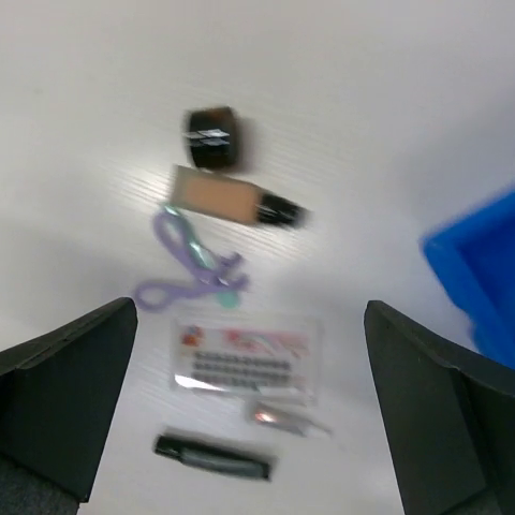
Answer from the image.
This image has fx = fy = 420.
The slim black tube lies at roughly 33.8 centimeters from the camera.
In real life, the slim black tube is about 9.8 centimeters long.
